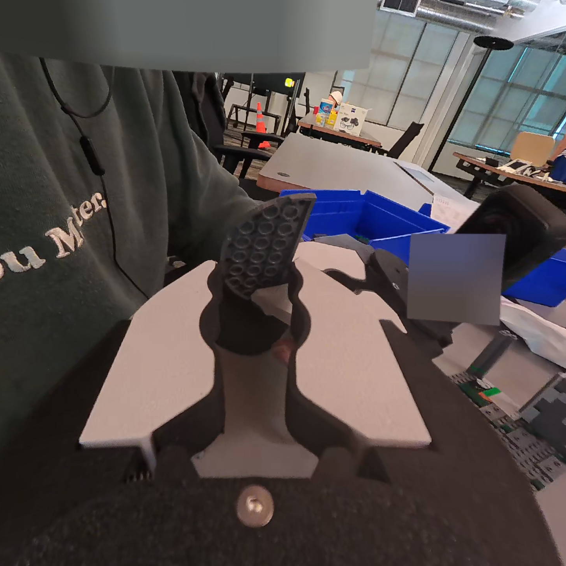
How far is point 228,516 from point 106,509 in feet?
0.062

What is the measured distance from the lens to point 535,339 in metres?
0.521

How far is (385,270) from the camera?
0.221 meters

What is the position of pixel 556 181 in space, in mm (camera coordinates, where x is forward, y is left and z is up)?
(3229, -2544, 958)

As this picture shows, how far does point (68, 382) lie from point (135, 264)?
0.684 ft

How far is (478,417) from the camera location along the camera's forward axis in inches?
2.79

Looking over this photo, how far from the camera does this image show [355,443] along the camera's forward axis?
0.212ft

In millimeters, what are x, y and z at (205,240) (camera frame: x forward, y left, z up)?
(404, 104, 55)

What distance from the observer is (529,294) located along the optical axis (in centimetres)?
70.7

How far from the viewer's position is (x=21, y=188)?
14.6 cm

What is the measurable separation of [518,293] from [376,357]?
777 millimetres

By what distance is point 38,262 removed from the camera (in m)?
0.158

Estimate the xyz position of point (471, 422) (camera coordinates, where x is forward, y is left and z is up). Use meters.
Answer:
(0.070, -0.039, -0.029)

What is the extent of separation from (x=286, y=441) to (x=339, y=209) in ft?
1.869

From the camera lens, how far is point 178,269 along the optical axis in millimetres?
440

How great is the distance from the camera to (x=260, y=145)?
4.696 metres

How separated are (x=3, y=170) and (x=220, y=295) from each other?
12.4 centimetres
